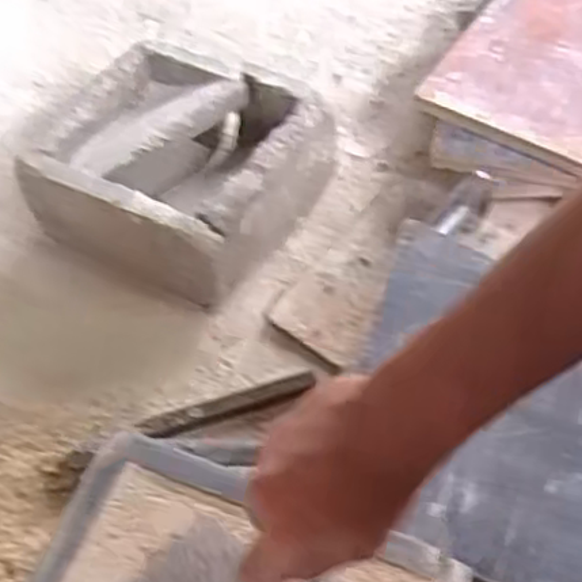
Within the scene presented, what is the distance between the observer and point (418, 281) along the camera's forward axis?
661mm

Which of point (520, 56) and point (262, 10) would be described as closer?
point (520, 56)

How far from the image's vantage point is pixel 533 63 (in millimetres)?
813

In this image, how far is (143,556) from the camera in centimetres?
50.2

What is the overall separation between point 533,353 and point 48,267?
0.51 metres

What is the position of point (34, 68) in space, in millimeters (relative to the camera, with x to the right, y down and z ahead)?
(-267, -230, 917)

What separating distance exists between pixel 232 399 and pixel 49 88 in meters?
0.42

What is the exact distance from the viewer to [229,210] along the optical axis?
2.273 feet

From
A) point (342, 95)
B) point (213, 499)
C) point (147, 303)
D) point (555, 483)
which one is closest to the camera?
point (213, 499)

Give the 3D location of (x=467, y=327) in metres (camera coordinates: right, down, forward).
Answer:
(0.079, 0.017, 0.392)

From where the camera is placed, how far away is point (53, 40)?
3.070 feet

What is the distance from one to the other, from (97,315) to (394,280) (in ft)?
0.87

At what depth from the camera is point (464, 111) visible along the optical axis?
2.583 ft

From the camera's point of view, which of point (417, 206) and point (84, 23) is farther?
point (84, 23)

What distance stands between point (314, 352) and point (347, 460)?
321 mm

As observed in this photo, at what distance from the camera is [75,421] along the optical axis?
0.68 meters

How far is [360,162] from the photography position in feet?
2.76

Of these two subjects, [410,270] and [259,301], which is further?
[259,301]

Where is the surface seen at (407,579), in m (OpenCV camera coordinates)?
(0.067, 0.167, 0.492)

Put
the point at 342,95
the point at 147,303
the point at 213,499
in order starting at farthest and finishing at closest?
the point at 342,95
the point at 147,303
the point at 213,499

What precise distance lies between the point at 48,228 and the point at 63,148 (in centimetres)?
8.3

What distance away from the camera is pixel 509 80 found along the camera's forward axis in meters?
0.80

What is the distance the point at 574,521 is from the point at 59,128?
0.52m
